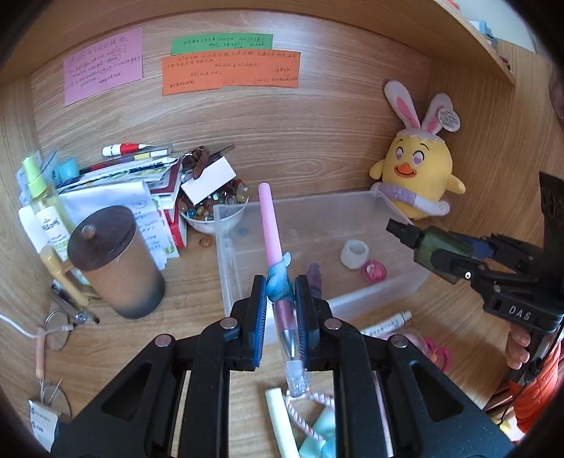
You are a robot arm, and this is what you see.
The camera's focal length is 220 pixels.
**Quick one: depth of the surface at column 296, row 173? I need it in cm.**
Roughly 39.8 cm from the viewpoint.

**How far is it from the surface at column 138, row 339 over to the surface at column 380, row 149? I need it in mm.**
Straight line: 543 mm.

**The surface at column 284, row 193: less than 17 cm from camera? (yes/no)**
No.

